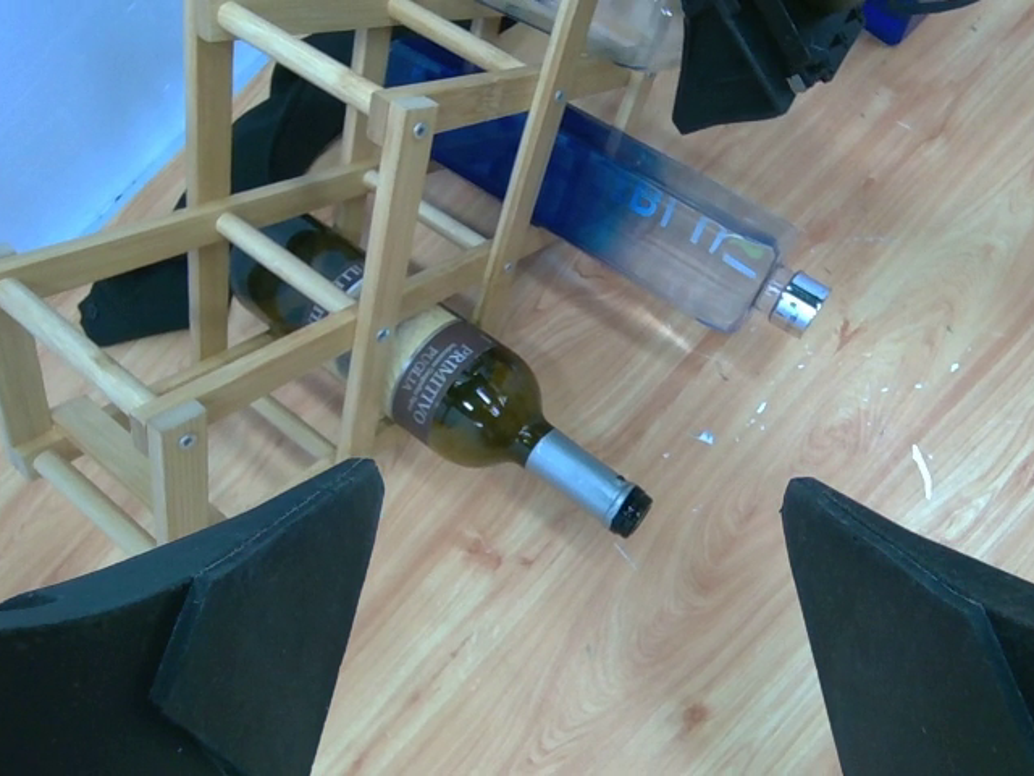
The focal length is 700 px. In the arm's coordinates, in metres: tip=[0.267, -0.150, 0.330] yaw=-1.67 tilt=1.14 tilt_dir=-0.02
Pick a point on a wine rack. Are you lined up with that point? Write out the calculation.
Wine rack: pixel (139, 432)
Where the gripper would land, going straight down: (666, 548)
Error right in the image ≈ -0.179 m
Error up in the image ≈ 0.028 m
Image right, in the arm's axes = (cos(yaw), sin(yaw)) = (cos(-1.67), sin(-1.67)) = (-0.099, -0.995)
Image up, in the arm's axes = (-sin(yaw), cos(yaw)) = (0.995, -0.099)
Move = error right × image right + error up × image up = -0.179 × (-0.099, -0.995) + 0.028 × (0.995, -0.099) = (0.046, 0.175) m
Goal = tip + move = (0.267, -0.150) + (0.046, 0.175) = (0.313, 0.025) m
Distance to move = √(0.046² + 0.175²) = 0.181 m
Lined up (within 0.02 m)? 0.181 ≥ 0.02, so no
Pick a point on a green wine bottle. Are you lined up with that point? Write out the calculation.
Green wine bottle: pixel (462, 392)
Where the gripper would land, going straight down: (666, 548)
Error right in the image ≈ -0.101 m
Error up in the image ≈ 0.075 m
Image right, in the arm's axes = (cos(yaw), sin(yaw)) = (cos(-1.67), sin(-1.67)) = (-0.099, -0.995)
Image up, in the arm's axes = (-sin(yaw), cos(yaw)) = (0.995, -0.099)
Move = error right × image right + error up × image up = -0.101 × (-0.099, -0.995) + 0.075 × (0.995, -0.099) = (0.085, 0.093) m
Goal = tip + move = (0.267, -0.150) + (0.085, 0.093) = (0.352, -0.057) m
Distance to move = √(0.085² + 0.093²) = 0.126 m
Lined up (within 0.02 m)? 0.126 ≥ 0.02, so no
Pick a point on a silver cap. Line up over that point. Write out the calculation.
Silver cap: pixel (800, 299)
Where the gripper would land, going straight down: (666, 548)
Error right in the image ≈ 0.080 m
Error up in the image ≈ 0.131 m
Image right, in the arm's axes = (cos(yaw), sin(yaw)) = (cos(-1.67), sin(-1.67)) = (-0.099, -0.995)
Image up, in the arm's axes = (-sin(yaw), cos(yaw)) = (0.995, -0.099)
Move = error right × image right + error up × image up = 0.080 × (-0.099, -0.995) + 0.131 × (0.995, -0.099) = (0.122, -0.093) m
Goal = tip + move = (0.267, -0.150) + (0.122, -0.093) = (0.389, -0.243) m
Distance to move = √(0.122² + (-0.093)²) = 0.153 m
Already lined up (within 0.02 m)? 0.153 ≥ 0.02, so no
